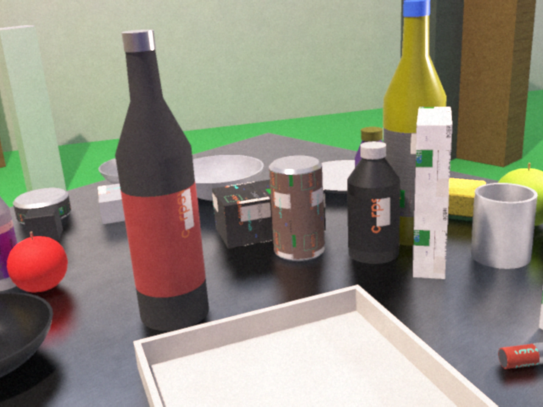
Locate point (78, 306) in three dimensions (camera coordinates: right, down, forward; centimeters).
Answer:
(-22.2, 11.9, 69.6)

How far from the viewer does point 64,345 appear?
0.62 meters

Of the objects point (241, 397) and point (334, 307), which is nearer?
point (241, 397)

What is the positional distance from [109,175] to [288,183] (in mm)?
433

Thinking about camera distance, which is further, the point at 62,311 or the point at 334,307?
the point at 62,311

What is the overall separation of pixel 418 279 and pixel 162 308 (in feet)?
0.97

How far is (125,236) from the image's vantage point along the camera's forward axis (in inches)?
34.56

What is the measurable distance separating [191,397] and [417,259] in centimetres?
31.4

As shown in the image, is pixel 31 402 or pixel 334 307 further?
pixel 334 307

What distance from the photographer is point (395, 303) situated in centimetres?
66.4

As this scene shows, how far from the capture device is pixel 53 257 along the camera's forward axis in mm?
714

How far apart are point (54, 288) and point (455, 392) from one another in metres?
0.48

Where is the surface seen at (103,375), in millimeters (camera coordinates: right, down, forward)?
(-158, 162, 571)

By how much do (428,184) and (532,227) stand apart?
14.8 cm

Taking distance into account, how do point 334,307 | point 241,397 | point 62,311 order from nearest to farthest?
1. point 241,397
2. point 334,307
3. point 62,311

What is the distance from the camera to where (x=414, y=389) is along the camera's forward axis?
524 mm

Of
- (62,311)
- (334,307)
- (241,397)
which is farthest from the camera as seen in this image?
(62,311)

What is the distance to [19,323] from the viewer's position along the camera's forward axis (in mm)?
642

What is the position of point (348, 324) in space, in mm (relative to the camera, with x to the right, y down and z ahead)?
(78, 123, 624)

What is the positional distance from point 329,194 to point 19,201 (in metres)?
0.49

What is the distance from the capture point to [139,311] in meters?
0.66

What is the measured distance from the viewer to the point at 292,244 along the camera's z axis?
760 mm

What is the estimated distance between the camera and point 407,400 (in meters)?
0.51
